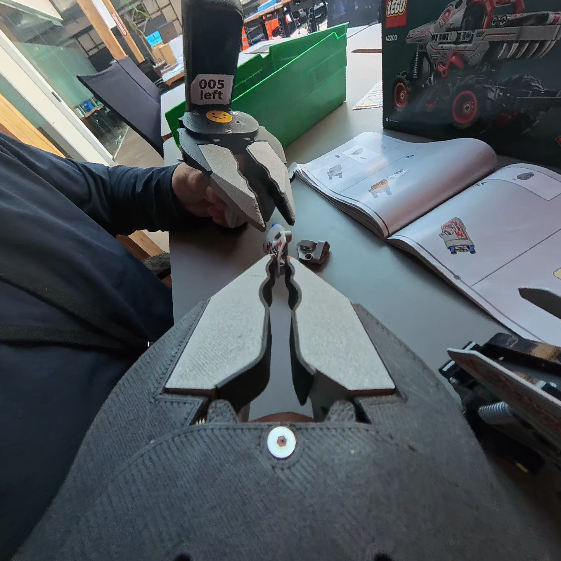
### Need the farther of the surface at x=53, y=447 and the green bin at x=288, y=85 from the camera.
the green bin at x=288, y=85

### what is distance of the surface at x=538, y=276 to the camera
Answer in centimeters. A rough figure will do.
approximately 16 cm

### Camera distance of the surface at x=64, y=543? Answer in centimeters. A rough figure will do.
approximately 4 cm

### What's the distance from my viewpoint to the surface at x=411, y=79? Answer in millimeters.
approximately 268 mm

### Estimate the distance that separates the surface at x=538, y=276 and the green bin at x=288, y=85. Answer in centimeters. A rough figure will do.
approximately 39 cm

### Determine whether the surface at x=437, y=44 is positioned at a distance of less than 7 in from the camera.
no

